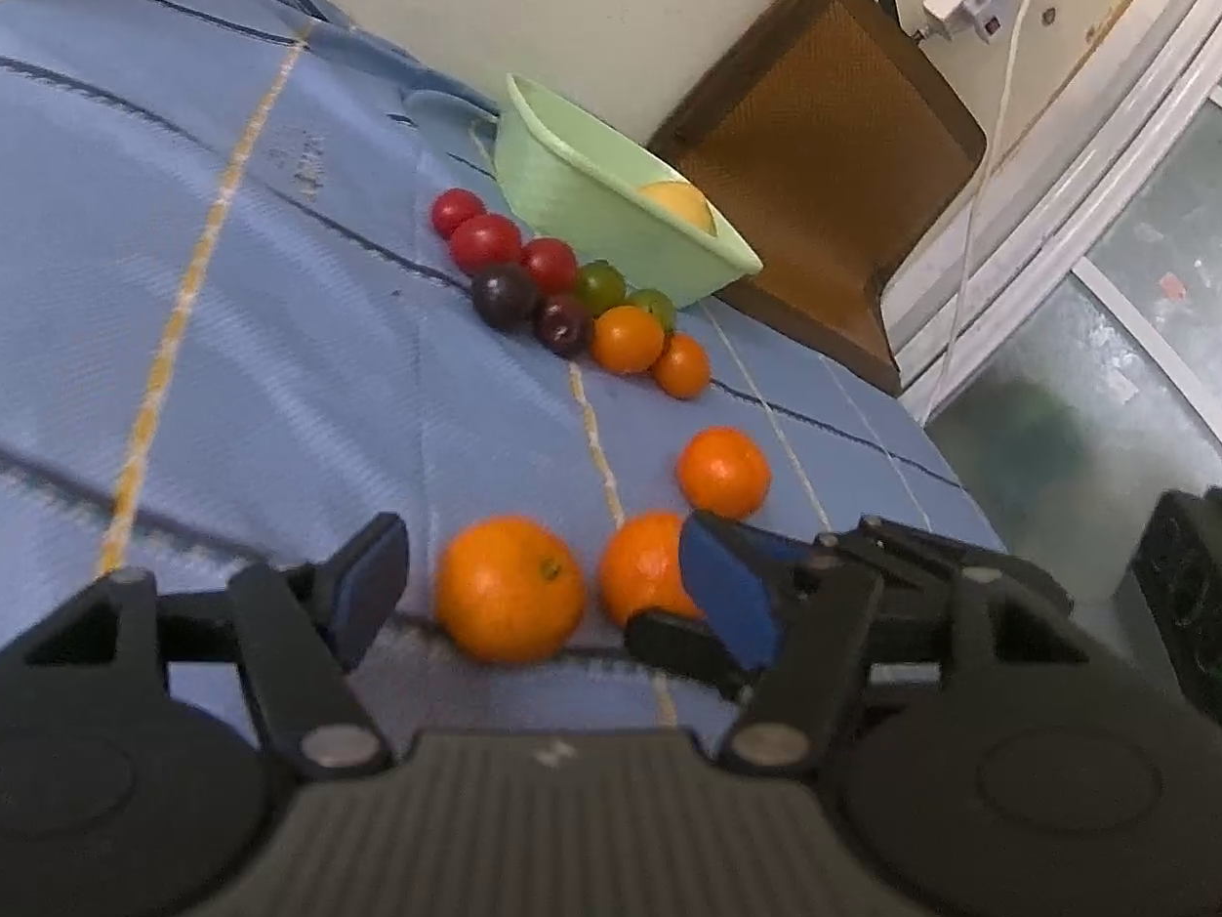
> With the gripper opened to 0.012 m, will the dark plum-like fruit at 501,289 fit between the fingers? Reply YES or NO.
NO
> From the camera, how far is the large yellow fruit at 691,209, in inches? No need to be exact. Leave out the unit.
17
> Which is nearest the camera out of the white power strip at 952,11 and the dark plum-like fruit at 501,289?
dark plum-like fruit
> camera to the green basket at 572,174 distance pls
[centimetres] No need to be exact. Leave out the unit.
37
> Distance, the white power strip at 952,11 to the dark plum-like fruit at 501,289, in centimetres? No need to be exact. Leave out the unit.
52
